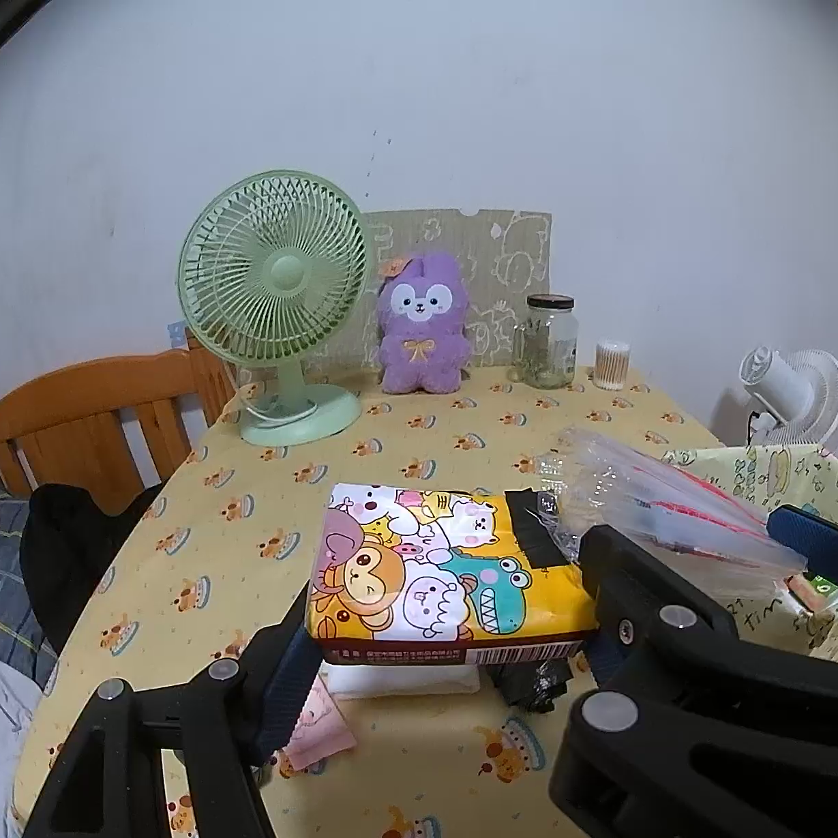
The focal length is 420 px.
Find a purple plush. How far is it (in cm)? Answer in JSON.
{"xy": [423, 303], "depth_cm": 58.0}
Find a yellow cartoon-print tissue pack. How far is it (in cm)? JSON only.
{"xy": [416, 577], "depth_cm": 10.4}
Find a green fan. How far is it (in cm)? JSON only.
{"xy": [276, 256], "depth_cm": 34.7}
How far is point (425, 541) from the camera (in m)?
0.114
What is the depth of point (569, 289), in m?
0.670
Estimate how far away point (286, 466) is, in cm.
45.1
